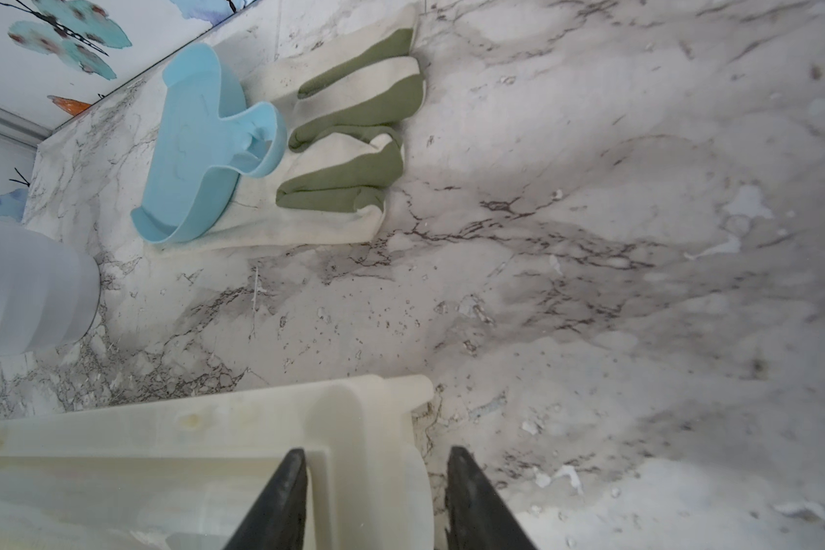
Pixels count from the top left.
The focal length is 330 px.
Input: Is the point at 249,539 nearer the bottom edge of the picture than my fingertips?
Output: Yes
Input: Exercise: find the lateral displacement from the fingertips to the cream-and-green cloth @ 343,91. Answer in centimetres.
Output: Left: 1.8 centimetres
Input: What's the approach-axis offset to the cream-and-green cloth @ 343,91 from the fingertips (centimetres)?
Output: 16.2 centimetres
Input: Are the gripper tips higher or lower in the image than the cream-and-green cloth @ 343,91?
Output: Lower
